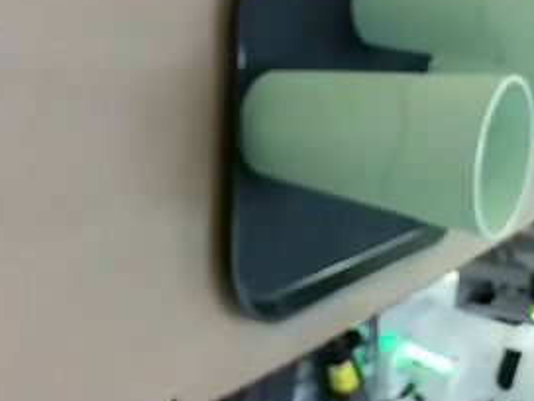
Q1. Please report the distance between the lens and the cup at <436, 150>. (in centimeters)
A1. approx. 35.2 centimeters

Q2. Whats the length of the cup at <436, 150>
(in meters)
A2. approx. 0.172 meters

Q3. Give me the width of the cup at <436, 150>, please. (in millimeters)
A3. approx. 73 millimeters

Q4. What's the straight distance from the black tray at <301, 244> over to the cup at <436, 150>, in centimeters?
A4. approx. 17.6 centimeters

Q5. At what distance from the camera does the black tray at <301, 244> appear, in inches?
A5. approx. 19.6 inches

